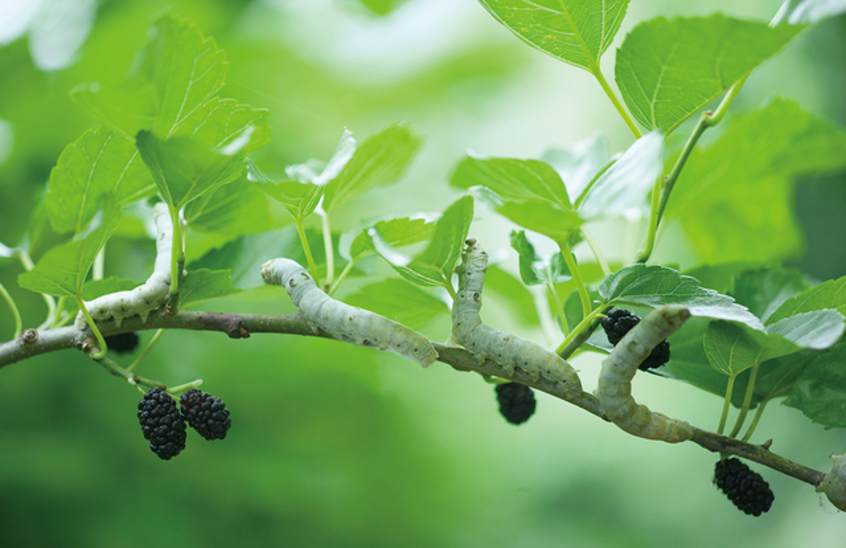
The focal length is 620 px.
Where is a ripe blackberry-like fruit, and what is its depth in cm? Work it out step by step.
Position in the image: (161, 424)
Endpoints: (151, 389), (172, 457)
Size in the image = sqrt((172 - 151)^2 + (457 - 389)^2) = 71 px
True size ≈ 2.3 cm
Depth = focal length * true size / size in the image = 620 * 2.3 / 71 = 20.1 cm
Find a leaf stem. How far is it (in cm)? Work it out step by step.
Position in the image: (176, 258)
Endpoints: (175, 309), (176, 208)
Size in the image = sqrt((176 - 175)^2 + (309 - 208)^2) = 101 px
True size ≈ 3.4 cm
Depth = focal length * true size / size in the image = 620 * 3.4 / 101 = 20.9 cm
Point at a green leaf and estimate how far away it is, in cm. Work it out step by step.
Position in the image: (689, 64)
Endpoints: (620, 91), (801, 27)
Size in the image = sqrt((801 - 620)^2 + (91 - 27)^2) = 192 px
True size ≈ 5.7 cm
Depth = focal length * true size / size in the image = 620 * 5.7 / 192 = 18.4 cm
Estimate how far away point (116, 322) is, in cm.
22.3
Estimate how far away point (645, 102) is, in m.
0.200
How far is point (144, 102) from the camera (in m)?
0.173
